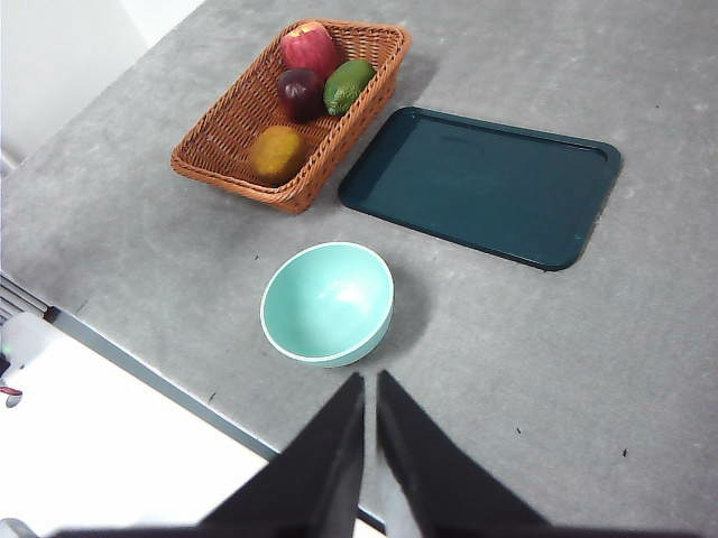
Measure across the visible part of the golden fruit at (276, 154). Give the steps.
Real span: about 7.1 cm
Edges: (259, 178), (296, 129)
Apparent span = sqrt((296 - 259)^2 + (178 - 129)^2) = 61 px
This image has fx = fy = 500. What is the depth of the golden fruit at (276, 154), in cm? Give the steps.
Distance = focal length * real span / apparent span = 500 * 7.1 / 61 = 58.2 cm
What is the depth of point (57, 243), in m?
0.647
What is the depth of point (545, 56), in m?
0.629
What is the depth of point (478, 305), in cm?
46.1
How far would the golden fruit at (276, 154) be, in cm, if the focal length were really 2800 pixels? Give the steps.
Distance = focal length * real span / apparent span = 2800 * 7.1 / 61 = 325.9 cm
